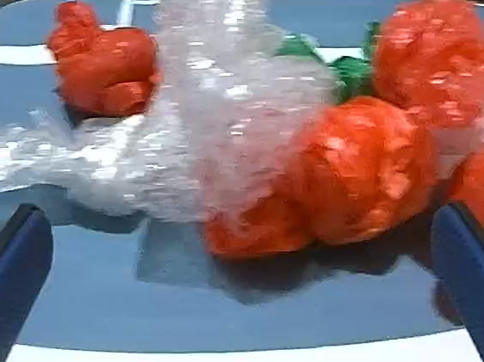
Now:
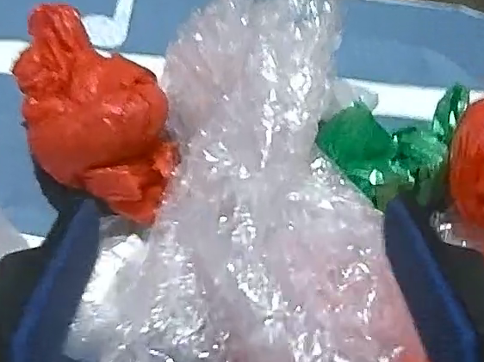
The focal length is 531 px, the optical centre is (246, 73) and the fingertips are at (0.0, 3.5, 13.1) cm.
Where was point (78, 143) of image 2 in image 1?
[98, 72]
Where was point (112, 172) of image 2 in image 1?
[122, 87]
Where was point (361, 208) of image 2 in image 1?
[294, 77]
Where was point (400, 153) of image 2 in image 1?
[333, 68]
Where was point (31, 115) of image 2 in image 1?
[63, 68]
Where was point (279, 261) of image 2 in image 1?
[235, 111]
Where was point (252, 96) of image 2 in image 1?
[206, 23]
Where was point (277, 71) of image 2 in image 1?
[221, 5]
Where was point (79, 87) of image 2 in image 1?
[96, 45]
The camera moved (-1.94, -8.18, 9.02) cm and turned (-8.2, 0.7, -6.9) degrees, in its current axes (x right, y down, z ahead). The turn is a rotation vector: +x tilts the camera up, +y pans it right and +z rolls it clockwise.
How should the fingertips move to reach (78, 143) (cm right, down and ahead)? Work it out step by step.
Match in image 1: (98, 72)
Lens distortion: small
With the camera's turn undone = (98, 72) rotated by (8.2, -0.7, 6.9) degrees = (95, -23)
Shift in y = -23 − 143 = -166 px
Pixels from centre = -23 − 73 = -96 px
Depth = (focal length × move down − pixels from centre × move ahead) / shift = (531 × (-8.18) − (-96) × 9.02) / (-166) = (-4343.58 − (-865.92)) / (-166) = -3477.66 / (-166) = 20.9 cm
Right of the camera ≈ -6.9 cm
Down from the camera ≈ 2.8 cm
From the fingertips = (right, down, depth) − fingertips = (-6.9, 2.8, 20.9) − (0.0, 3.5, 13.1) = (-6.9, -0.7, 7.8) cm
Is that point where the fingertips would close? no
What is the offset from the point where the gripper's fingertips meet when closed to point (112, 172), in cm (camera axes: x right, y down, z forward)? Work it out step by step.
Match in image 1: (122, 87)
Lens distortion: small
With the camera's turn undone = (122, 87) rotated by (8.2, -0.7, 6.9) degrees = (118, -5)
Shift in y = -5 − 172 = -177 px
Pixels from centre = -5 − 73 = -78 px
Depth = (focal length × move down − pixels from centre × move ahead) / shift = (531 × (-8.18) − (-78) × 9.02) / (-177) = (-4343.58 − (-703.56)) / (-177) = -3640.02 / (-177) = 20.6 cm
Right of the camera ≈ -5.4 cm
Down from the camera ≈ 4.0 cm
From the fingertips = (right, down, depth) − fingertips = (-5.4, 4.0, 20.6) − (0.0, 3.5, 13.1) = (-5.4, 0.5, 7.5) cm
Is that point where the fingertips would close? no
